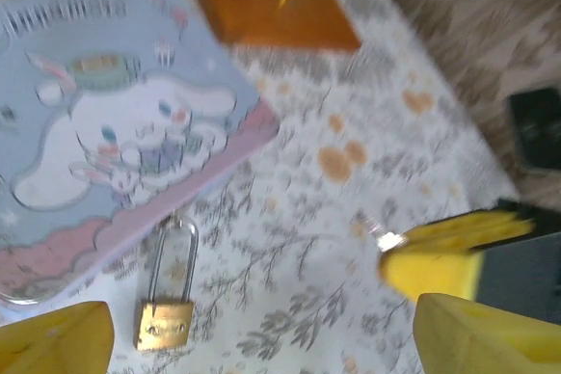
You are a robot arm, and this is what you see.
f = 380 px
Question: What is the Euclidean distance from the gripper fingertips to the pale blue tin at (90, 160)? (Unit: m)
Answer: 0.112 metres

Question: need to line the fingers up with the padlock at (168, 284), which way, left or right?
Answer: left

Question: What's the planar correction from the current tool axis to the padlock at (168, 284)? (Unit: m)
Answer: left by 0.057 metres, down by 0.089 metres

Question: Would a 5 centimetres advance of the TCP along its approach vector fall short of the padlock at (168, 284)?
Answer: yep

